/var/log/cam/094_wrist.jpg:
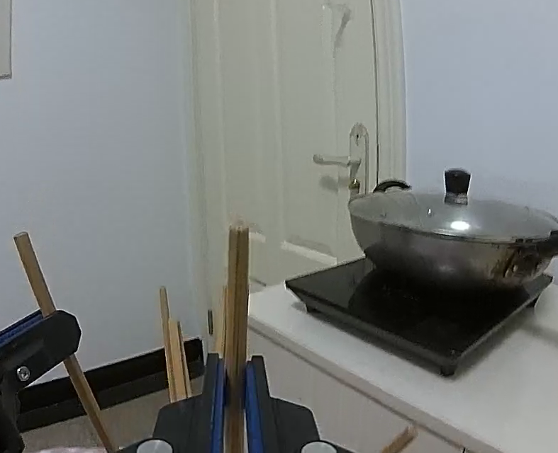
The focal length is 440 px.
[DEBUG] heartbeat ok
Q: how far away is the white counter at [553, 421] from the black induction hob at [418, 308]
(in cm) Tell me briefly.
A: The distance is about 22.4 centimetres.
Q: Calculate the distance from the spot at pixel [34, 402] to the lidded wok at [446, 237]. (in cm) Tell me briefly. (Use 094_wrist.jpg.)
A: About 163.9 centimetres apart.
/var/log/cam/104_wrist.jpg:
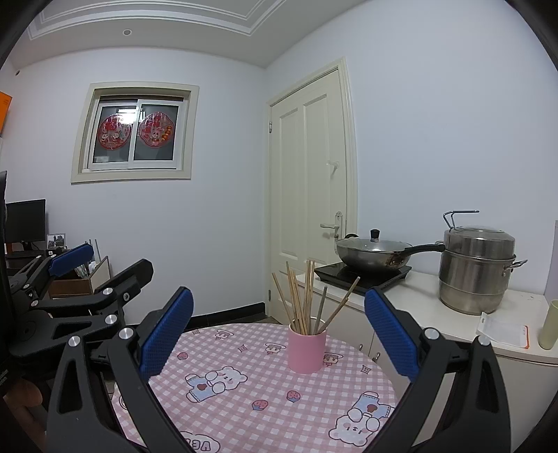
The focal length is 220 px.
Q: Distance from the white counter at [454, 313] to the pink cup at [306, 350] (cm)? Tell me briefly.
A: roughly 44.7 centimetres
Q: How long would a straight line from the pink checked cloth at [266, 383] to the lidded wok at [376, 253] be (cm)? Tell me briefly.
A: Roughly 52.6 centimetres in a straight line.
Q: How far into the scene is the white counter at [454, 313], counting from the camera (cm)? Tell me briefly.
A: The white counter at [454, 313] sits about 42.4 centimetres away.
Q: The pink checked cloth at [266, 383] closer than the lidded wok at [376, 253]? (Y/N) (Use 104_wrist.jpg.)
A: Y.
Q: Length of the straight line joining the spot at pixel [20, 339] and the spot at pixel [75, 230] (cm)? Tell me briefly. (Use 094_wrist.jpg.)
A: Approximately 148.8 centimetres.
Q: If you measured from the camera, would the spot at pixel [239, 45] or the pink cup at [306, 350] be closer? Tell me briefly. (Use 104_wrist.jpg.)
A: The pink cup at [306, 350] is nearer.
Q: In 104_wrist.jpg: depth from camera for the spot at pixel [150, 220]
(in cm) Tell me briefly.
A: That's 144.4 centimetres.
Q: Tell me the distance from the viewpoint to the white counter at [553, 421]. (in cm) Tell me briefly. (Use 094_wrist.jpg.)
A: Around 33.8 centimetres.
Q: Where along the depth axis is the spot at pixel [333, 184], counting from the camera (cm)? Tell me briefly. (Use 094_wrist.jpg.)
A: Looks like 112.5 centimetres.
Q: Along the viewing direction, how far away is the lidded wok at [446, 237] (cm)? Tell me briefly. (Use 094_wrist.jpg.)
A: About 47.0 centimetres from the camera.
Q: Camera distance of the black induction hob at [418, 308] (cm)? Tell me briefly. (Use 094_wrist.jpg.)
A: About 51.9 centimetres from the camera.
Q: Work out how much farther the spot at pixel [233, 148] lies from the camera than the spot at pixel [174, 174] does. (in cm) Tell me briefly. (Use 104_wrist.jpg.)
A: Estimated 23.8 centimetres.
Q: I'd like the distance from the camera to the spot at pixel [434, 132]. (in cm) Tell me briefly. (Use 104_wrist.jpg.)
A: Maybe 71.8 centimetres.
